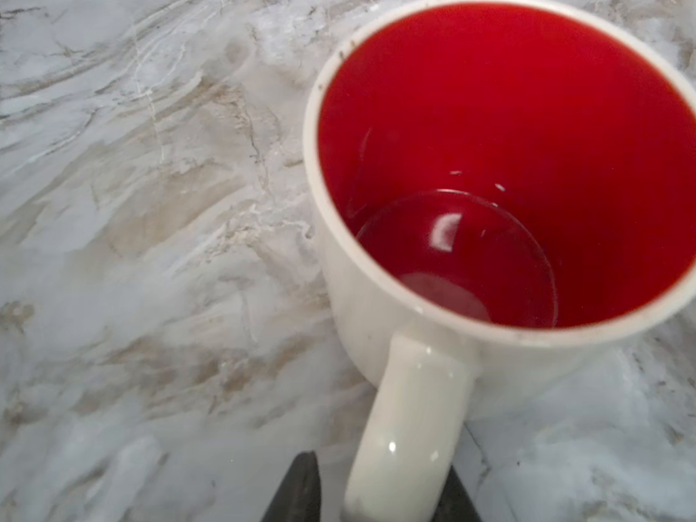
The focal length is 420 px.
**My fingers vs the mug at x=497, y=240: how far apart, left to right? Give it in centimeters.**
Close to 4.2cm right.

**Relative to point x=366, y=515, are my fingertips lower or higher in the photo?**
The fingertips are higher in the photo.

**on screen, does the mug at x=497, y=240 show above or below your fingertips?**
In the frame, the mug at x=497, y=240 is above the fingertips.

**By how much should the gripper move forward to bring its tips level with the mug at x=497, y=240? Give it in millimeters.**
68mm or so.

